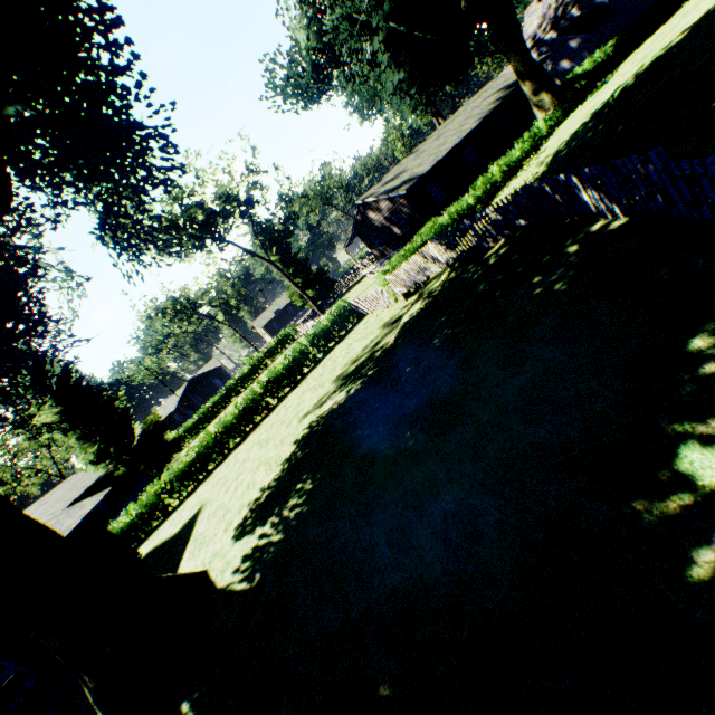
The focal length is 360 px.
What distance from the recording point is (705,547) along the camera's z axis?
3.41 m

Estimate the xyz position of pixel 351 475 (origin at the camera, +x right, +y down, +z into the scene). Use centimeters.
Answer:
(-16, 309, 937)

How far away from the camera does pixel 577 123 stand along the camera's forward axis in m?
14.4

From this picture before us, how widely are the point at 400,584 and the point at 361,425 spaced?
236 inches

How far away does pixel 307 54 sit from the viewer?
2206 cm

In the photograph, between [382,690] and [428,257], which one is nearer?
[382,690]

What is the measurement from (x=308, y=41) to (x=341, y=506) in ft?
82.3

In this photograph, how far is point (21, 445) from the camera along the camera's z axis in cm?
5081

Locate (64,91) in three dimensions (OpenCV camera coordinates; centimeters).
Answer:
(-910, -827, 1109)

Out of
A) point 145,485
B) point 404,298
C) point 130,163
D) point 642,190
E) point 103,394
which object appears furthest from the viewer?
point 145,485

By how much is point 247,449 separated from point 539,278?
1718cm

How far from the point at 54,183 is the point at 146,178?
9.84 ft

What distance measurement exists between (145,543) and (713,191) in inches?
1030

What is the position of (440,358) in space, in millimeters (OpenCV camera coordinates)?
(2295, 15, 9859)

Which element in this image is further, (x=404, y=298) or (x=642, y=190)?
(x=404, y=298)

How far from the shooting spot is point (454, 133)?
30.6 m

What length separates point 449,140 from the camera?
2983cm

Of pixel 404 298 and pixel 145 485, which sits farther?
pixel 145 485

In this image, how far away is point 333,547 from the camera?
754cm

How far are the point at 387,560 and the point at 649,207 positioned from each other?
25.2 feet

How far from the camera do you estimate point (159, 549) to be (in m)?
17.3

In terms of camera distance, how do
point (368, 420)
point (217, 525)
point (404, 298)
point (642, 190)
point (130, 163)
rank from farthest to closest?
point (404, 298), point (217, 525), point (130, 163), point (368, 420), point (642, 190)

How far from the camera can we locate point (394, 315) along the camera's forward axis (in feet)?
63.6
